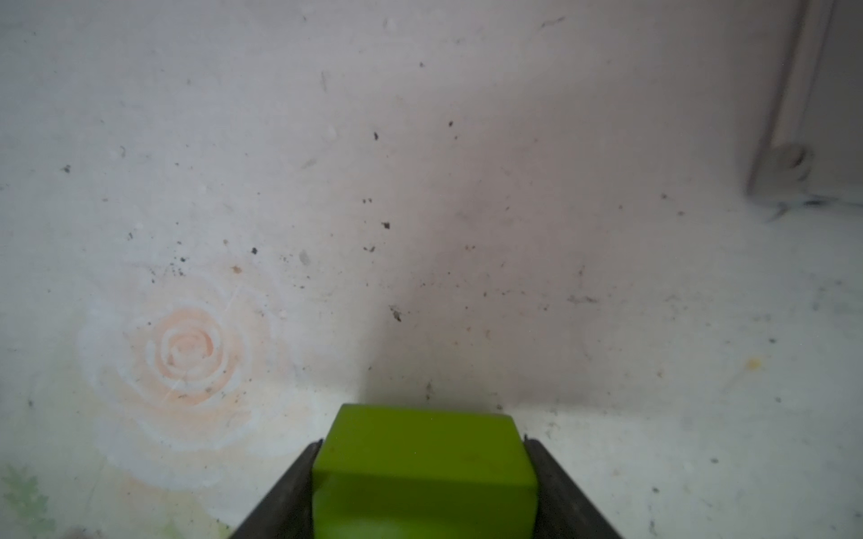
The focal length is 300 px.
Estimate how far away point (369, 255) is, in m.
0.11
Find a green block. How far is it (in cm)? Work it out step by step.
Location: (411, 472)
Endpoints: (312, 471), (533, 471)
Size in the image = 533 − 312 = 221 px
Physical size ≈ 5.9 cm
Distance from the camera = focal length × physical size / size in the image = 300 × 5.9 / 221 = 8.0 cm
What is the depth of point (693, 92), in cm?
9.7
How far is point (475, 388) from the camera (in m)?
0.12
